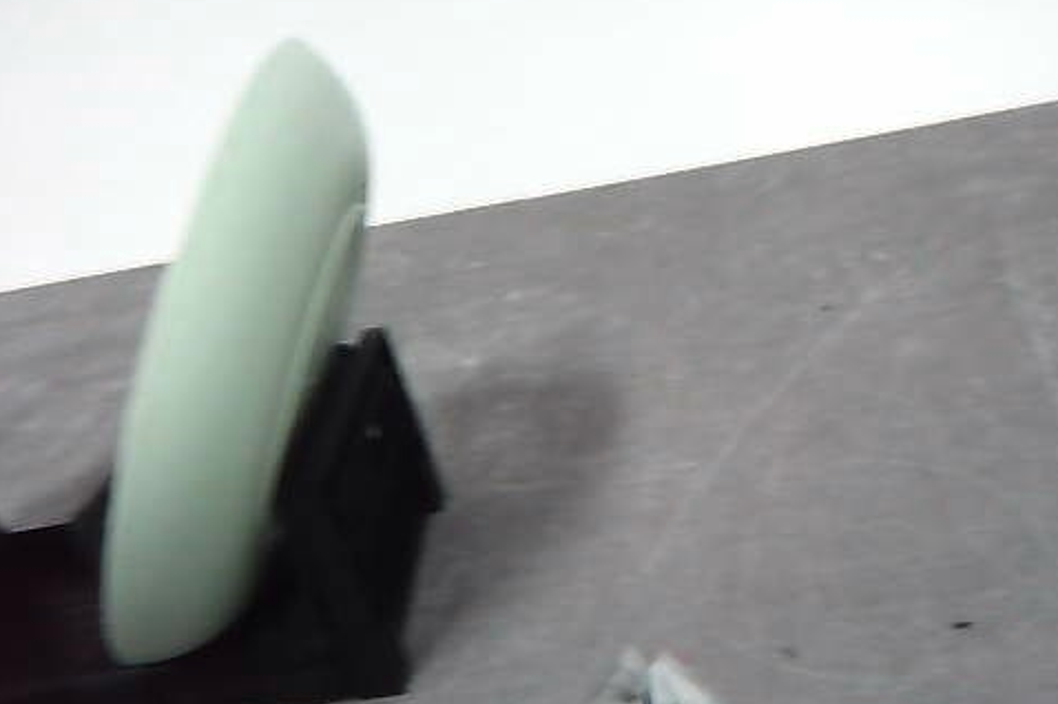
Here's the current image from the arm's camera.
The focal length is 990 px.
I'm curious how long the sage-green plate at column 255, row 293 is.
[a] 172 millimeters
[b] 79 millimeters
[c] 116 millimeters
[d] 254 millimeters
[a] 172 millimeters
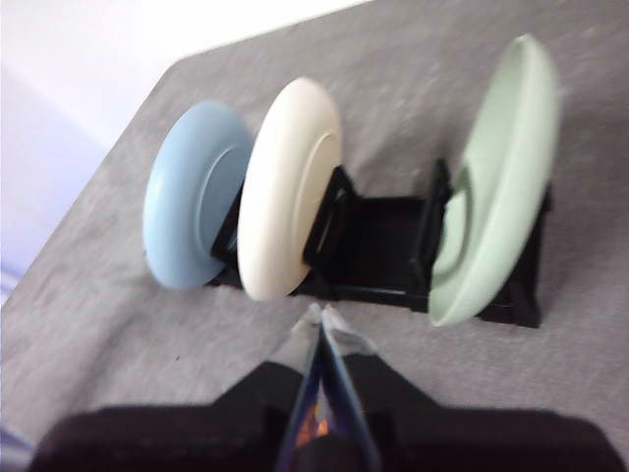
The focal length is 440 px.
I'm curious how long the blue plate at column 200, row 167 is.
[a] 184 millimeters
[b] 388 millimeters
[a] 184 millimeters
